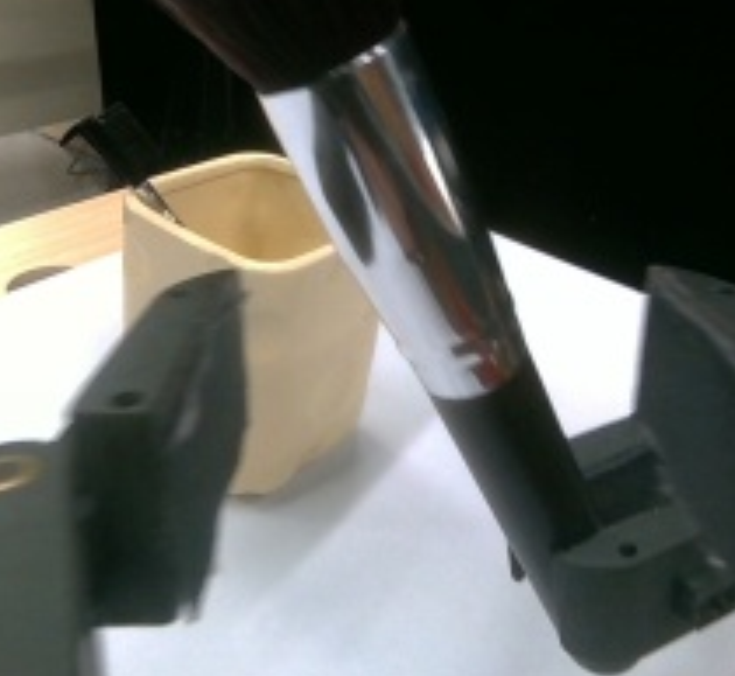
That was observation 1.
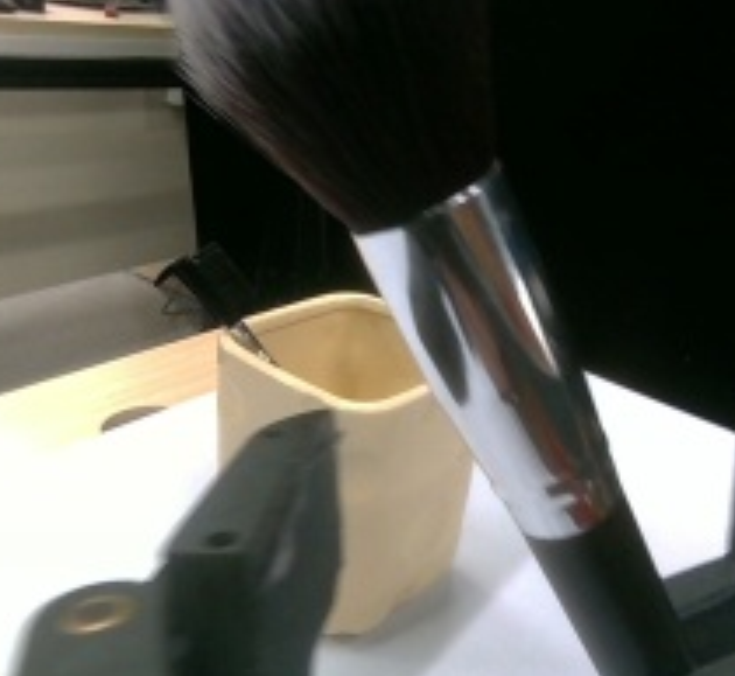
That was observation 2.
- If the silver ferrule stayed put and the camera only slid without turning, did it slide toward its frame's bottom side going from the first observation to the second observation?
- no
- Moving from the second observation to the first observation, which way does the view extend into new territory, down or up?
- down
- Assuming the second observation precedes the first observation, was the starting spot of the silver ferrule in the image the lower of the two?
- yes
